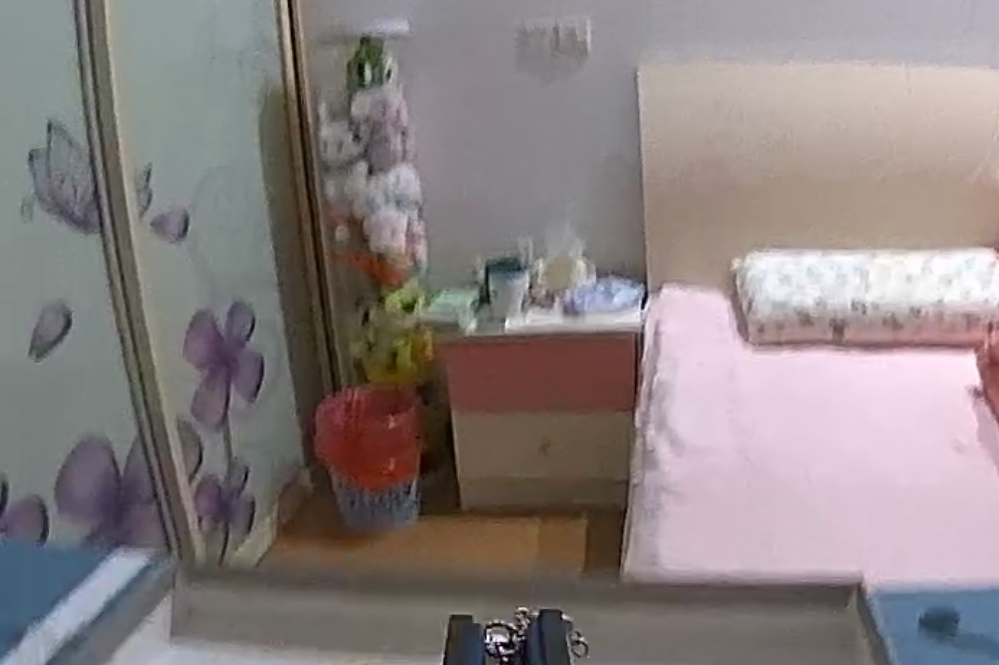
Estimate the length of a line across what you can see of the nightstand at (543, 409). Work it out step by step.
Actual span ≈ 46.6 cm
Edge pixels: (539, 315), (549, 508)
Span in pixels = sqrt((549 - 539)^2 + (508 - 315)^2) = 193 px
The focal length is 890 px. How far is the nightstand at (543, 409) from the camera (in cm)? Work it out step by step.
Distance from the camera = focal length * actual span / span in pixels = 890 * 46.6 / 193 = 214.9 cm
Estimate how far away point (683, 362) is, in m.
1.703
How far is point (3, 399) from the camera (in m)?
1.240
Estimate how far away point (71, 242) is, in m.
1.405
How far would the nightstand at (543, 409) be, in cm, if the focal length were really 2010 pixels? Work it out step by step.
Distance from the camera = focal length * actual span / span in pixels = 2010 * 46.6 / 193 = 485.3 cm
